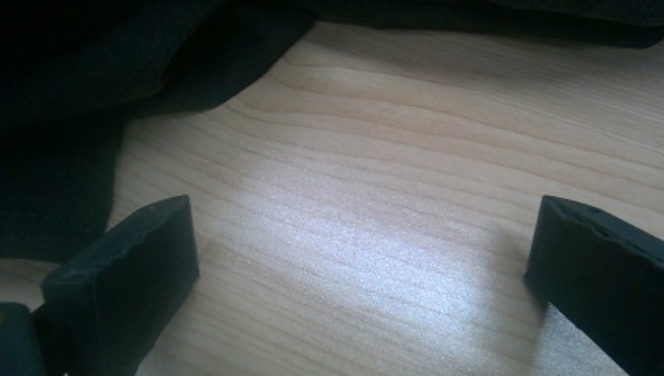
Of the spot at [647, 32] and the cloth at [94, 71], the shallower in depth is the cloth at [94, 71].
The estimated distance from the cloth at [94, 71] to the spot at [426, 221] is 0.101 meters.
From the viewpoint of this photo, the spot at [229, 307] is 0.094 meters away.
